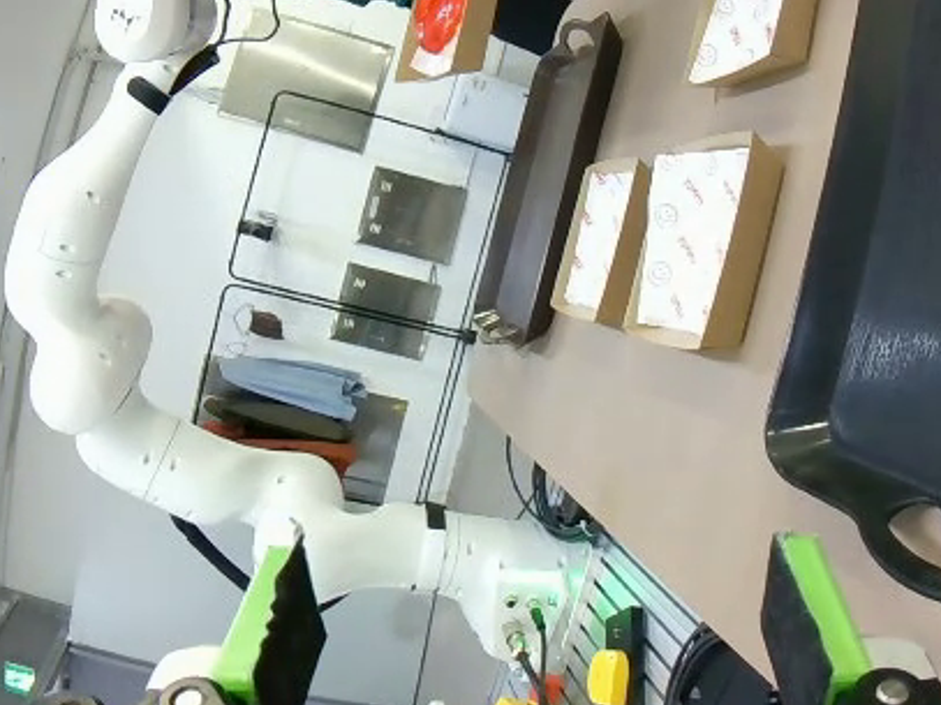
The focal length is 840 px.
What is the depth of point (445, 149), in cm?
420.6
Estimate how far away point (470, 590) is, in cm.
99.9
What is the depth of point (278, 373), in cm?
393.7
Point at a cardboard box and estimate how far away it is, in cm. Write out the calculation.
Pixel: (593, 292)
Edge pixels: (585, 320), (624, 161)
Size in pixels = √((624 − 585)² + (320 − 161)²) = 164 px
Real size ≈ 14.5 cm
Depth = focal length × real size / size in pixels = 840 × 14.5 / 164 = 74.3 cm
